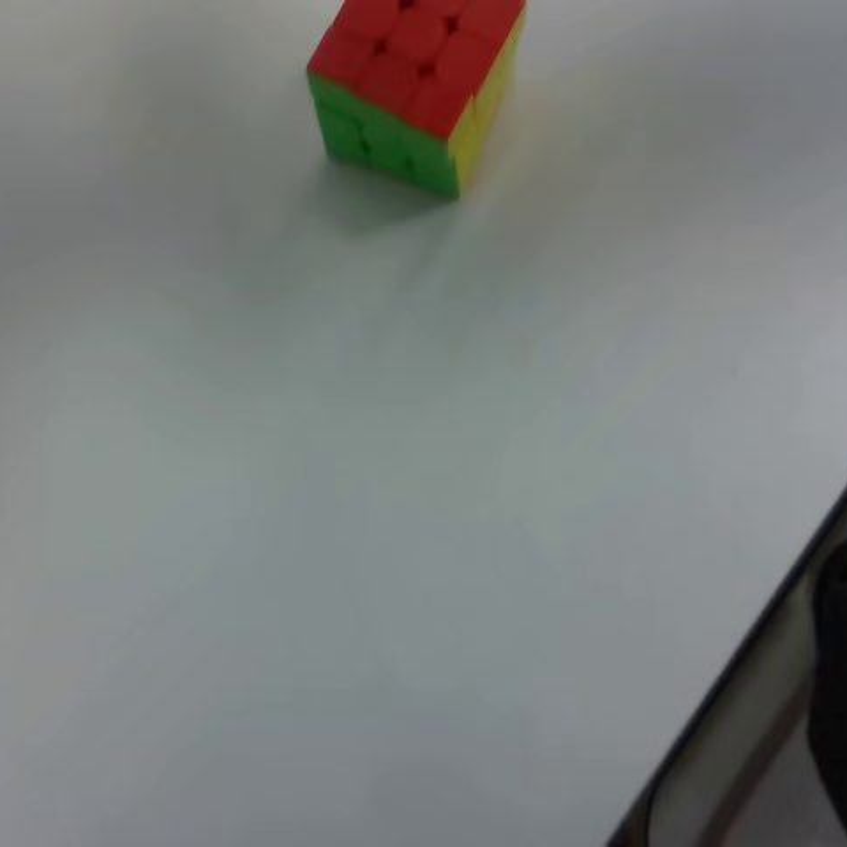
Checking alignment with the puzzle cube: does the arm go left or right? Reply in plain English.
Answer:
With the gripper as reference, the puzzle cube sits to the right.
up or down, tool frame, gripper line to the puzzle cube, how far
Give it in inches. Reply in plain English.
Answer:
Seen from the wrist camera, the puzzle cube sits off the gripper axis vertically, at 1.4 inches up.
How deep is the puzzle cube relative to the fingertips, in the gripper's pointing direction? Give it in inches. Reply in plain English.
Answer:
Ignoring sideways offset, the puzzle cube is ahead of the fingertips along the gripper's axis by 10.9 inches.
